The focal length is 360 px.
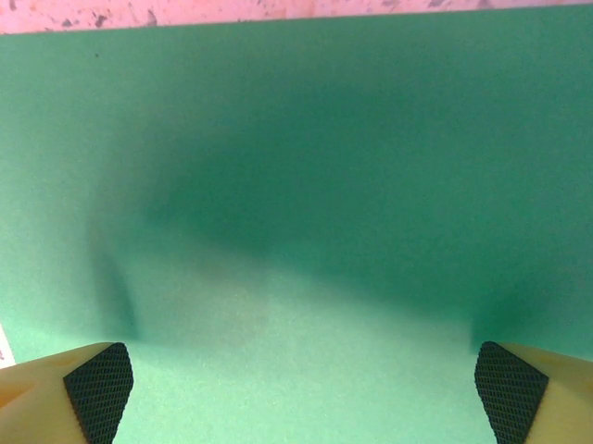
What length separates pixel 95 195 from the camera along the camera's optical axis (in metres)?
0.088

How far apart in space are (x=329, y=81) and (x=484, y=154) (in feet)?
0.125

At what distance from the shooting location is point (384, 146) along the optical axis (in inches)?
3.18

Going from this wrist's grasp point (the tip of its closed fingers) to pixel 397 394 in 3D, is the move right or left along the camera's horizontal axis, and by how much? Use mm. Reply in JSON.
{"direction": "right", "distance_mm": 28}

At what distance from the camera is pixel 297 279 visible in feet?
0.308

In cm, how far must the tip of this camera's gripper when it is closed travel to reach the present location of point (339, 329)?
1.3

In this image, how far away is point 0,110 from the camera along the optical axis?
82 mm

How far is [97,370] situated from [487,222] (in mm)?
95

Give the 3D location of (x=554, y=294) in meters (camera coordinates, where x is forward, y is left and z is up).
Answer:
(0.092, -0.066, -0.018)

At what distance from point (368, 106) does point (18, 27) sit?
2.97 inches

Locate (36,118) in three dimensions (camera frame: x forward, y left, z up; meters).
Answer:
(0.082, 0.060, 0.025)

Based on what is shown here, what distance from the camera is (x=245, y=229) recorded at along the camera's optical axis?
0.090 metres

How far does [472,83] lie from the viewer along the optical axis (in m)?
0.075

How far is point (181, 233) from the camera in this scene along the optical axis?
0.091m

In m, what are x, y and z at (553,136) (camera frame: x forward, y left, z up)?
(0.078, -0.056, 0.020)

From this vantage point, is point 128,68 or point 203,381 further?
point 203,381

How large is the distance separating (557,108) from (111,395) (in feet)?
0.389

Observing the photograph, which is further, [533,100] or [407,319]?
[407,319]

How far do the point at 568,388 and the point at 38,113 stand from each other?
12.2 centimetres

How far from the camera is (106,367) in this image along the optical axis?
0.082m

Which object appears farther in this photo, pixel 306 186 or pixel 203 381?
pixel 203 381

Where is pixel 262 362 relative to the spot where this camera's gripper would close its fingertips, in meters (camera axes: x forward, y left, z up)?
(0.011, 0.012, -0.005)

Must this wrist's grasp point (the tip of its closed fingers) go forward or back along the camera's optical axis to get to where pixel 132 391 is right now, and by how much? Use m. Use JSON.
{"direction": "forward", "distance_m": 0.018}

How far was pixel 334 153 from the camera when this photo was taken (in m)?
0.082

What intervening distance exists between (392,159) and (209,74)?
4.4 cm
